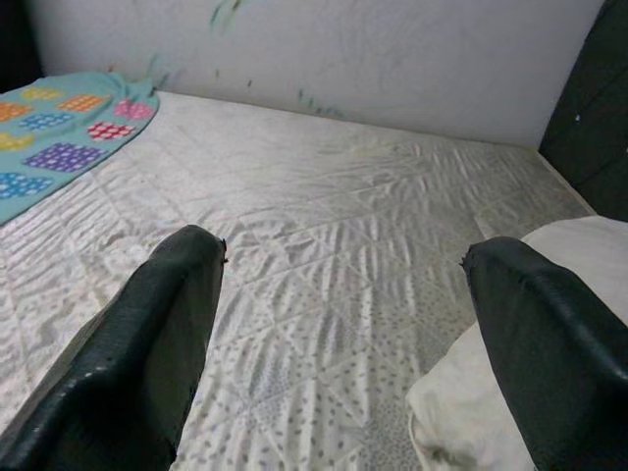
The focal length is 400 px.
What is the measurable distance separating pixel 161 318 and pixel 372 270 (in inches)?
25.97

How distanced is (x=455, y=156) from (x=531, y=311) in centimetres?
123.7

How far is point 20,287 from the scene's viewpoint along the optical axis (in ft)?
1.90

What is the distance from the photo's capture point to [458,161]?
47.03 inches

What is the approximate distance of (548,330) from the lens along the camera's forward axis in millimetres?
69

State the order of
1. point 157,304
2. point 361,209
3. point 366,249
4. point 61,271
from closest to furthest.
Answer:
point 157,304 → point 61,271 → point 366,249 → point 361,209

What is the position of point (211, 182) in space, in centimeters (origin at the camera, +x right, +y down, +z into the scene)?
(-23.9, -11.2, 90.8)

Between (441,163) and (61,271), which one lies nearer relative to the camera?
(61,271)

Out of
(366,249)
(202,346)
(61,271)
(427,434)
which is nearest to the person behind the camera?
(202,346)

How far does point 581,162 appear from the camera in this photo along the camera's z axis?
109.7cm

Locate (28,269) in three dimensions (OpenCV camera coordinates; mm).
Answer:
(-446, 60, 613)

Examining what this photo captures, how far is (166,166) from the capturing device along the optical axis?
948 millimetres

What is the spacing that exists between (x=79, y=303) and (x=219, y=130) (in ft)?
2.43

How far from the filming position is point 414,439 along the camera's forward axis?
45.0 centimetres

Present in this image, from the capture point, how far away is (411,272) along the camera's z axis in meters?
0.72

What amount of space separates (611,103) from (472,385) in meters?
0.97

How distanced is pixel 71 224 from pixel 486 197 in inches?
36.79

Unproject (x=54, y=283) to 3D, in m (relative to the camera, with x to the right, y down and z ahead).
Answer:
(-0.395, 0.079, 0.595)

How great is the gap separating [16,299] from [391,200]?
735 mm

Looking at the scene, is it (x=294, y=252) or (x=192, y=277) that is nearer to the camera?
(x=192, y=277)

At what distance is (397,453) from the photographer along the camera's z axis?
1.446 ft

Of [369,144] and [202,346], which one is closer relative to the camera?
[202,346]

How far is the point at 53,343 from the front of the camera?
0.51 metres
